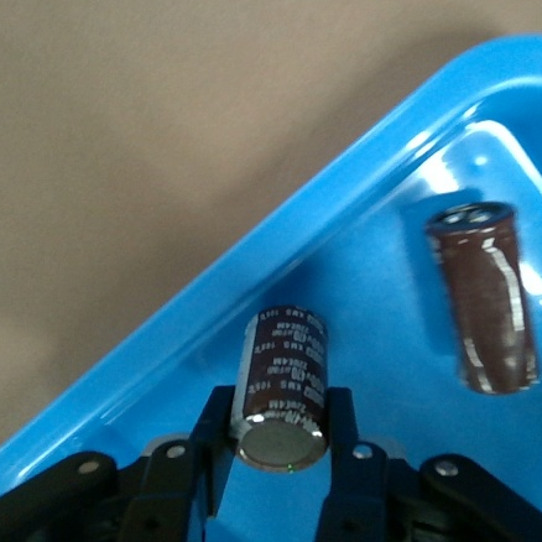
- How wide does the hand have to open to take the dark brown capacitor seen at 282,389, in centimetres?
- The physical width of the dark brown capacitor seen at 282,389 comes out to 2.8 cm.
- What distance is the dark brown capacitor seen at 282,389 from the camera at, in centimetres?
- Relative to the camera, the dark brown capacitor seen at 282,389 sits at a depth of 13.8 cm.
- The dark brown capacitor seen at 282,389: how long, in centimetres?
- Lengthwise, the dark brown capacitor seen at 282,389 comes in at around 5.3 cm.
